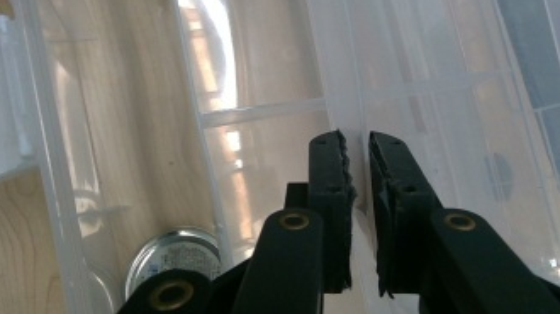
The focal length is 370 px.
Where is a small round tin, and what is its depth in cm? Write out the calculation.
Pixel: (184, 250)
Opposite edges: (130, 268), (218, 248)
Span in pixels = √((218 - 130)² + (268 - 248)²) = 90 px
Actual span ≈ 6.1 cm
Distance = focal length × actual span / span in pixels = 370 × 6.1 / 90 = 25.1 cm
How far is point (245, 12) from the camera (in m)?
0.271
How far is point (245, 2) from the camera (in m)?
0.272
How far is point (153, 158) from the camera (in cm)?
25.9
